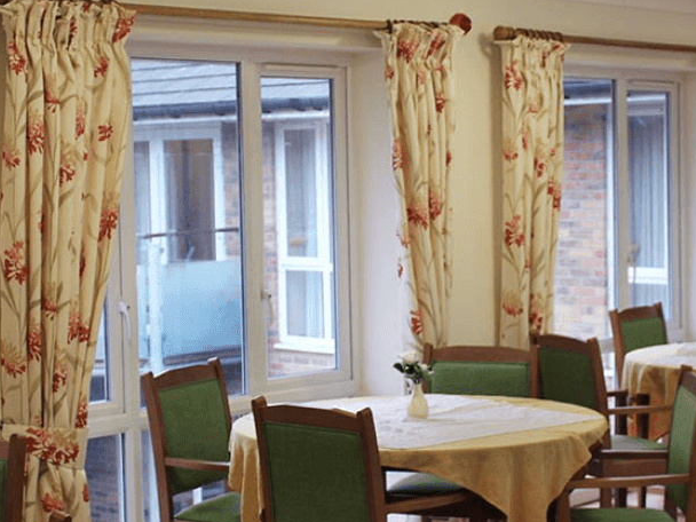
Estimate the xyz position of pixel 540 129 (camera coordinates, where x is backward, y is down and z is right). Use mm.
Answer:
(-6632, -595, 876)

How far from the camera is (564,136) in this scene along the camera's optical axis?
7.46 m

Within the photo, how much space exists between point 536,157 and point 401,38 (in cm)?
96

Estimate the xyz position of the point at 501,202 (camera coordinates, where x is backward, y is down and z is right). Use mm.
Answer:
(-6631, -268, 699)

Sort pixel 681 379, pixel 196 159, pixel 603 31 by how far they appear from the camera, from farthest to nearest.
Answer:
pixel 603 31 → pixel 196 159 → pixel 681 379

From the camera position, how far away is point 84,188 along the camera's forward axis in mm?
5030

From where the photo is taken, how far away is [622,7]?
7.26 m

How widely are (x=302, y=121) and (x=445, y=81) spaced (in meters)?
0.63

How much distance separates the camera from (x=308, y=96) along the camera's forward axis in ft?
20.7

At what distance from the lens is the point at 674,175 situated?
321 inches

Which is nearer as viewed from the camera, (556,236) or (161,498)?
(161,498)

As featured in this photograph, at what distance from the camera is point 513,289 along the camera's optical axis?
258 inches

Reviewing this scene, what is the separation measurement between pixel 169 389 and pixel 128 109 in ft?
3.30

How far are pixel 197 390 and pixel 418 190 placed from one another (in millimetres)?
1360

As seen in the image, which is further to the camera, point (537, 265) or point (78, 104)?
point (537, 265)

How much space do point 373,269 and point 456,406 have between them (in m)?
1.23

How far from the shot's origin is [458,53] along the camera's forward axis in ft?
21.2

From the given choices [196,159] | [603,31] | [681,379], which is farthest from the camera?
[603,31]

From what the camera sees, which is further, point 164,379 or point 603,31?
point 603,31

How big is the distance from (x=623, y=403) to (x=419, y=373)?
2.01 metres

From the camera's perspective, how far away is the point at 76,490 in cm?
501

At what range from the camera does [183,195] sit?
5.84 metres

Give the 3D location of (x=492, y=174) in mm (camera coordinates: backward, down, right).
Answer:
(-6642, -393, 658)
